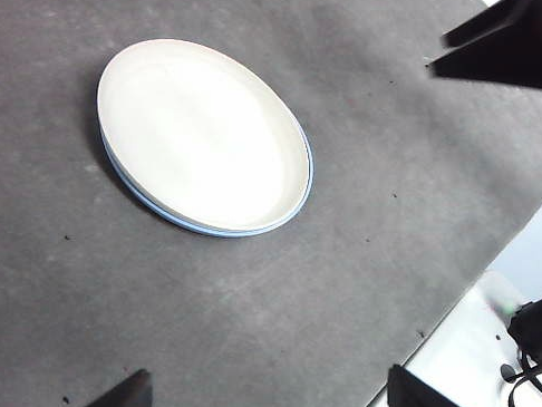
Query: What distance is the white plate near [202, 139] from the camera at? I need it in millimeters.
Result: Around 482 millimeters.
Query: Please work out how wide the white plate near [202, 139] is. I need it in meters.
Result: Maybe 0.213 meters.
